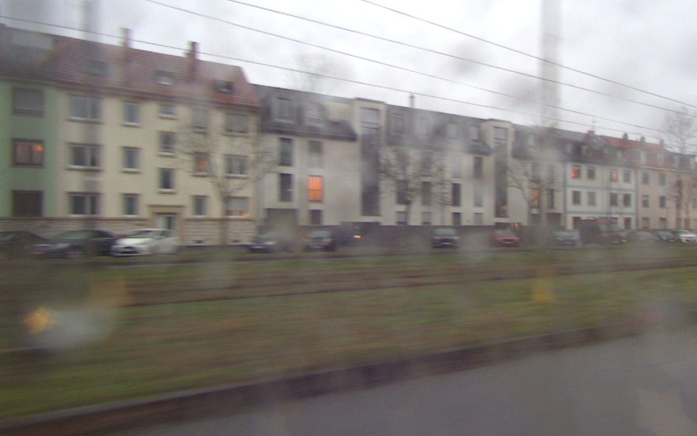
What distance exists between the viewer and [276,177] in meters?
38.7

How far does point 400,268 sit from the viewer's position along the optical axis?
1348cm

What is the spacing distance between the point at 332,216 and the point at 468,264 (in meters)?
26.9

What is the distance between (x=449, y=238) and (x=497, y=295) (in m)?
24.8

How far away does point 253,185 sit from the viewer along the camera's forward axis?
124ft

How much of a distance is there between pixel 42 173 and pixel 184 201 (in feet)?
28.4

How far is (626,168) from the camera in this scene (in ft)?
200

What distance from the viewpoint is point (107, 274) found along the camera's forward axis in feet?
40.3

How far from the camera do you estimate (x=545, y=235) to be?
24.1ft

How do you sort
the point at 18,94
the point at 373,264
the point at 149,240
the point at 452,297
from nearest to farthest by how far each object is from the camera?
the point at 452,297 < the point at 373,264 < the point at 149,240 < the point at 18,94

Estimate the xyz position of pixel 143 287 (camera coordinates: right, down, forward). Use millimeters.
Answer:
(-3983, 1306, 9488)

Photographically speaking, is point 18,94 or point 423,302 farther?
point 18,94

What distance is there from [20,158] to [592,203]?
5756 cm

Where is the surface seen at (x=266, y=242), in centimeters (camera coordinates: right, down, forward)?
(-459, 134, 2707)

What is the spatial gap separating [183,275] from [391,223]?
3295 cm

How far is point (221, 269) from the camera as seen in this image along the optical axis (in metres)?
13.5

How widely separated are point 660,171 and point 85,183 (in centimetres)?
7282

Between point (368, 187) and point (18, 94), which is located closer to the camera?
point (18, 94)

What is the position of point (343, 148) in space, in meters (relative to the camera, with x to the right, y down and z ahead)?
(-0.41, -5.83, 41.58)

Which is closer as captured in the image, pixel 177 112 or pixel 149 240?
pixel 149 240

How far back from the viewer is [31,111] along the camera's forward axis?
31.4 metres

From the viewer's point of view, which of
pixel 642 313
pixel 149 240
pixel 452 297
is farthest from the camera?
pixel 149 240

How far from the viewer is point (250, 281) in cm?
1034
